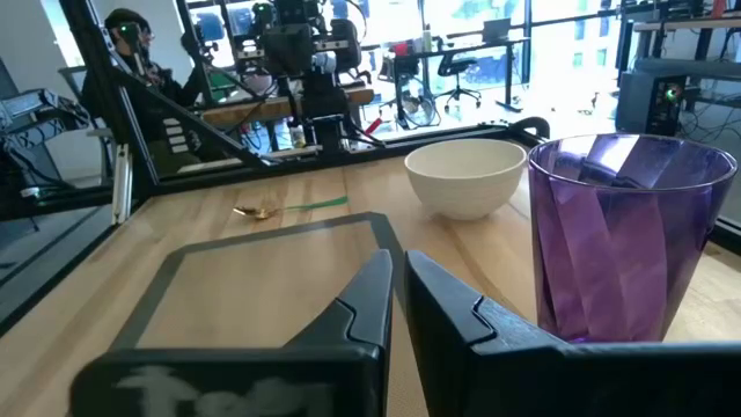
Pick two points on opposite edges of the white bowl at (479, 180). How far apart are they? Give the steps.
Real size: about 12.9 cm
Opposite edges: (410, 179), (519, 179)
Apparent size = 519 - 410 = 109 px
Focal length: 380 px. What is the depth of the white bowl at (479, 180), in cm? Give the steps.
Depth = focal length * real size / apparent size = 380 * 12.9 / 109 = 45.0 cm
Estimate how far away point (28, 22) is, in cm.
304.0
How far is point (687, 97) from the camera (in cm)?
300.1
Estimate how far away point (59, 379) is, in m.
0.315
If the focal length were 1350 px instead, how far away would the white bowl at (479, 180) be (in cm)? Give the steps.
Depth = focal length * real size / apparent size = 1350 * 12.9 / 109 = 159.8 cm
